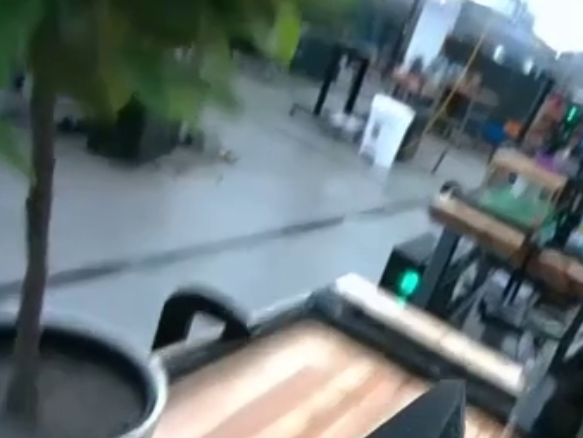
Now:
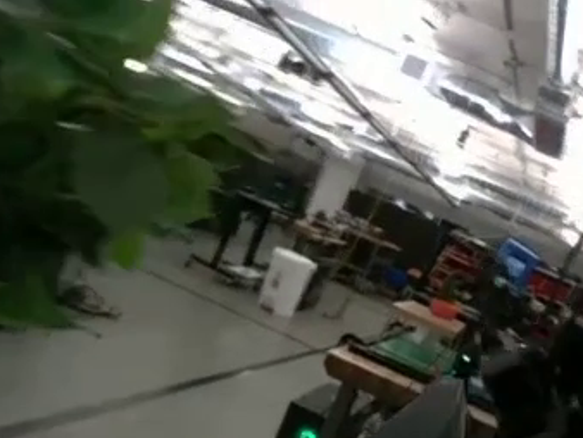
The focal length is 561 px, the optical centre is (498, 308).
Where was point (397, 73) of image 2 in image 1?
out of view
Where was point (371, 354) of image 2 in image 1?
[472, 202]
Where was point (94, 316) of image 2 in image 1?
[213, 160]
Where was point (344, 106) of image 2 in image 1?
out of view
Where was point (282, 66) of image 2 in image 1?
out of view
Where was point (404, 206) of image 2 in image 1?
[502, 56]
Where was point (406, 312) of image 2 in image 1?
[506, 164]
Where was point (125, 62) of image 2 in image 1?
out of view
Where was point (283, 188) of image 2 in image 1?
[381, 34]
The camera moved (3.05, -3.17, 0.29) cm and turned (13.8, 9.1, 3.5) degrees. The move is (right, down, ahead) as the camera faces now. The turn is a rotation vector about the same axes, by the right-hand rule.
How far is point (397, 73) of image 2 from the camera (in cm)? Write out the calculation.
Same point in image 1: out of view, so can't triangulate
Estimated depth: about 550.6 cm
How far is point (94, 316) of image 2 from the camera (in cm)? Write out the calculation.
Same point in image 1: (213, 160)
Lens distortion: too large to triangulate
Estimated depth: about 379.3 cm
